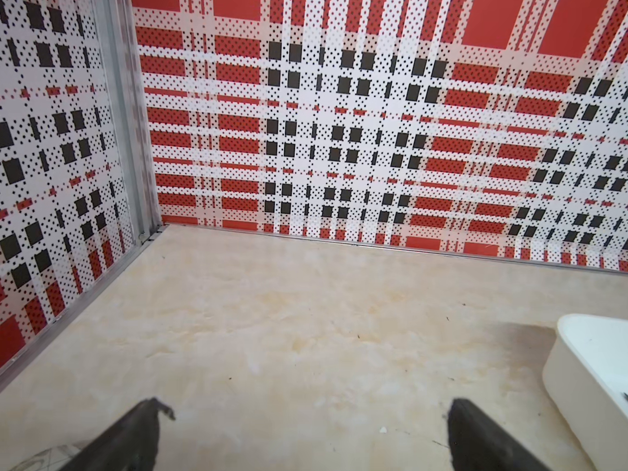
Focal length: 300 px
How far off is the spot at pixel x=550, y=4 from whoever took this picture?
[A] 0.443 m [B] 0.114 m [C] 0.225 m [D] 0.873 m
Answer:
A
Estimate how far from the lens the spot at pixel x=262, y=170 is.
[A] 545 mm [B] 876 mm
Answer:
A
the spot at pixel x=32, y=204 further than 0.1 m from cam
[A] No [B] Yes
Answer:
B
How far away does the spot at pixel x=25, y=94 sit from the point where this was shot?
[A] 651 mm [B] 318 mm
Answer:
B
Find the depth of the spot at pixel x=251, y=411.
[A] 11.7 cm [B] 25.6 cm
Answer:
B
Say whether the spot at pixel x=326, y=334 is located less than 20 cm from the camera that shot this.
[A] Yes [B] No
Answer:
B
